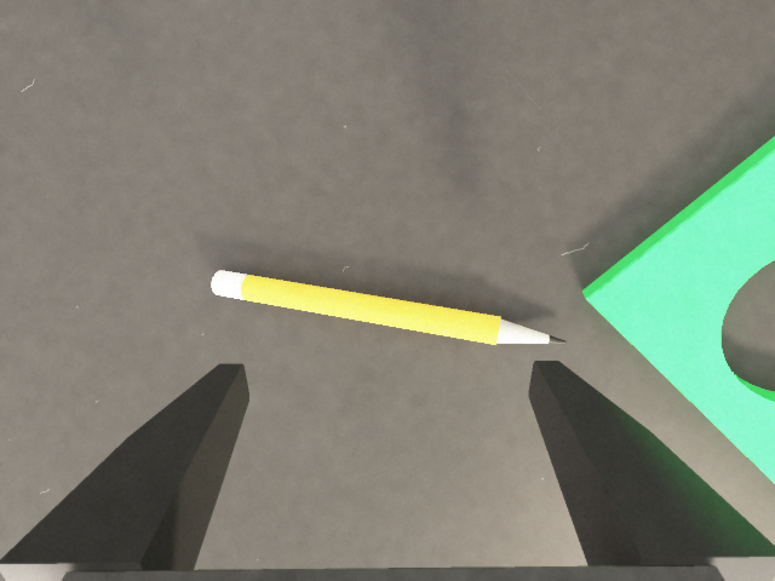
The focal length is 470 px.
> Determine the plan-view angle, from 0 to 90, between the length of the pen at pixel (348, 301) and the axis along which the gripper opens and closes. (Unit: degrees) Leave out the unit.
5
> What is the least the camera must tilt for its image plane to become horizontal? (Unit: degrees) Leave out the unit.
23
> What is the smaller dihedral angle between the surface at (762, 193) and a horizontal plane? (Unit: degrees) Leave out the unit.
0
